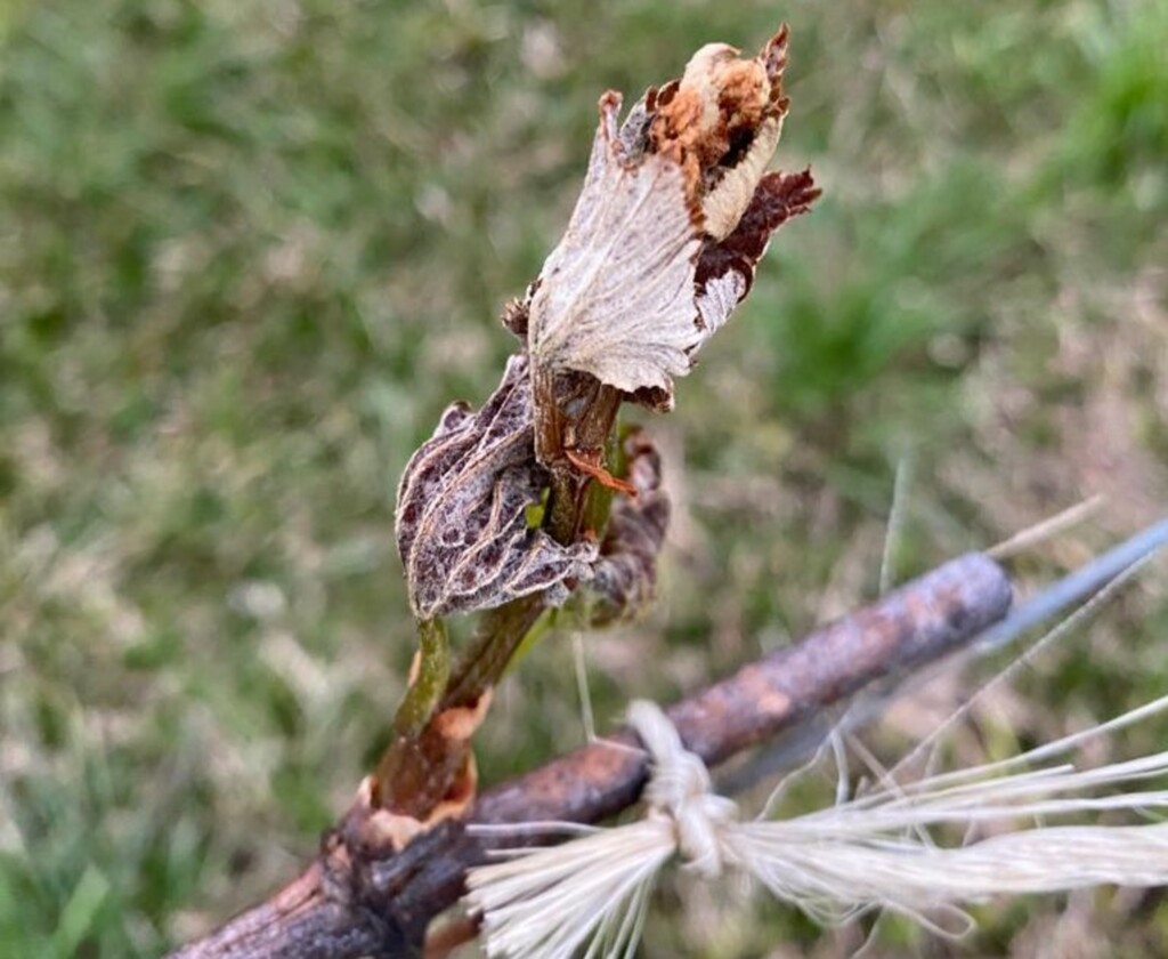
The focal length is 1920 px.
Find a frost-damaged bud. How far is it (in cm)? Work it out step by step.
Pixel: (665, 227)
Edge pixels: (542, 459), (784, 27)
Size in the image = sqrt((784 - 542)**2 + (459 - 27)**2) = 495 px
Actual size ~ 4.1 cm
Distance from the camera = focal length * actual size / size in the image = 1920 * 4.1 / 495 = 15.9 cm
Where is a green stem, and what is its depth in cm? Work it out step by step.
Pixel: (426, 679)
Edge pixels: (410, 734), (440, 620)
Size in the image = sqrt((440 - 410)**2 + (734 - 620)**2) = 118 px
Actual size ~ 1.2 cm
Distance from the camera = focal length * actual size / size in the image = 1920 * 1.2 / 118 = 19.5 cm
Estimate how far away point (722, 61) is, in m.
0.160
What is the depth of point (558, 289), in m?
0.162
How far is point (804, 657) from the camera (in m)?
0.226
